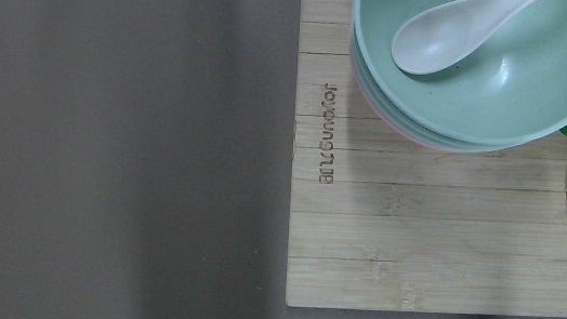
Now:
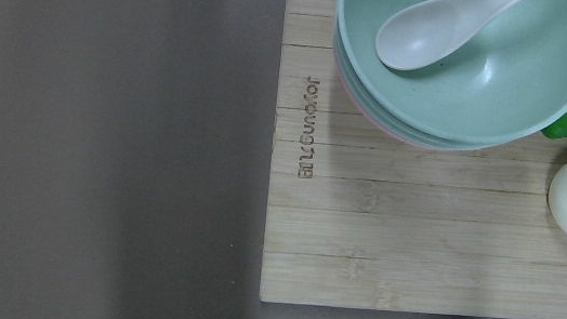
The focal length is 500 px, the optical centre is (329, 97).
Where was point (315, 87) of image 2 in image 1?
[332, 93]
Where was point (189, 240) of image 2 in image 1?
[215, 248]
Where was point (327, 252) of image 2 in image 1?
[350, 256]
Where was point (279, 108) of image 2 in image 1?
[298, 116]
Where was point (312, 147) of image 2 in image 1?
[331, 153]
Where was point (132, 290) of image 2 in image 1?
[161, 298]
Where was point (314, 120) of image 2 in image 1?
[333, 126]
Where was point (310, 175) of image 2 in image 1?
[330, 181]
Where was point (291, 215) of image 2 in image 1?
[314, 220]
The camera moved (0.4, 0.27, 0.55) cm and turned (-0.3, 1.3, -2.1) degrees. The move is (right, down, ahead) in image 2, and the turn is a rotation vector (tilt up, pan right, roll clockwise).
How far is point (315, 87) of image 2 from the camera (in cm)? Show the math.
In image 1: (332, 93)
Lens distortion: small
Corrected for the turn = (332, 93) rotated by (0.3, -1.3, 2.1) degrees = (321, 90)
Disparity in x = 321 − 315 = 6 px, too small to triangulate
Depth by eye ≈ 35.2 cm
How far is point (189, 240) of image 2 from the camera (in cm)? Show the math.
In image 1: (215, 248)
Lens distortion: small
Corrected for the turn = (215, 248) rotated by (0.3, -1.3, 2.1) degrees = (198, 241)
Disparity in x = 198 − 189 = 9 px, too small to triangulate
Depth by eye ≈ 34.7 cm
